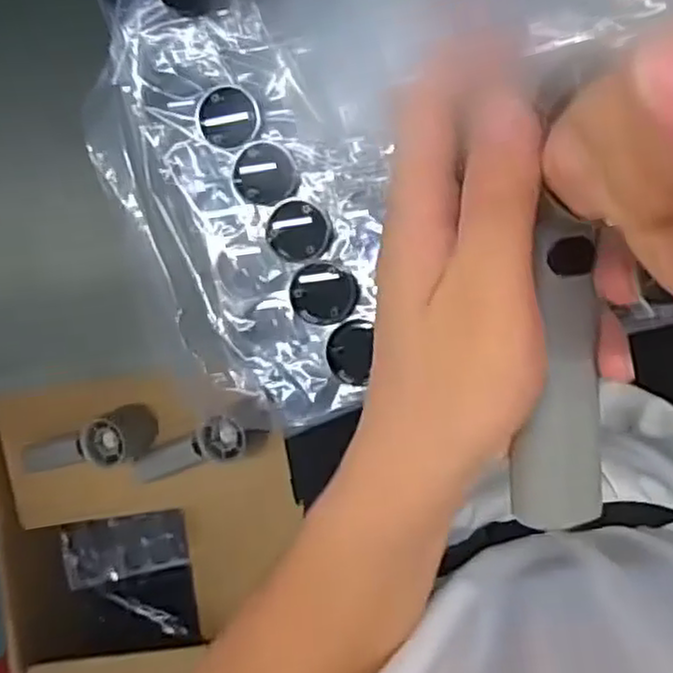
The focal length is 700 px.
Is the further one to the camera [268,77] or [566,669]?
[268,77]

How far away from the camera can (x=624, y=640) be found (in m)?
0.281

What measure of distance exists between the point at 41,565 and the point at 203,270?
2.360ft

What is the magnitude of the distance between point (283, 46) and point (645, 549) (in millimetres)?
292

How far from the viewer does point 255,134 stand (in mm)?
320

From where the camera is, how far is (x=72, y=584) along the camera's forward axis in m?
0.957

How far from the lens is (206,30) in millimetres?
315

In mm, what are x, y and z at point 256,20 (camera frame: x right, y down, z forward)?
(-38, -150, 316)

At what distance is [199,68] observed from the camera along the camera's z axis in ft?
1.049

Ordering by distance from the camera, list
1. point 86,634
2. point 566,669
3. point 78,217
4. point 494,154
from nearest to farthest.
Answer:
point 494,154
point 566,669
point 78,217
point 86,634

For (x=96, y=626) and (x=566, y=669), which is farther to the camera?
(x=96, y=626)

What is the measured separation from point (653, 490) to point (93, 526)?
741 mm

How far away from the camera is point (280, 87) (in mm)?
318

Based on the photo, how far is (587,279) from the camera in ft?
0.775

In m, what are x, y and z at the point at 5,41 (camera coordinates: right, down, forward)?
(-0.193, -0.172, 0.392)

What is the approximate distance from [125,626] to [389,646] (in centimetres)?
82.6

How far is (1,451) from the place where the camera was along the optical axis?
879 mm

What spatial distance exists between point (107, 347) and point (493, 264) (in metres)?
0.305

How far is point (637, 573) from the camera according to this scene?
1.061 ft

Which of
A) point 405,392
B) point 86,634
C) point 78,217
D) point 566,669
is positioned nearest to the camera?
point 405,392

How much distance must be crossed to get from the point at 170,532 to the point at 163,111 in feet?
2.425

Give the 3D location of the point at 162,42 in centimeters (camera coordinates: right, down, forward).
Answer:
(-8.3, -14.1, 32.0)

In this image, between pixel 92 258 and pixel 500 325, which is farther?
pixel 92 258
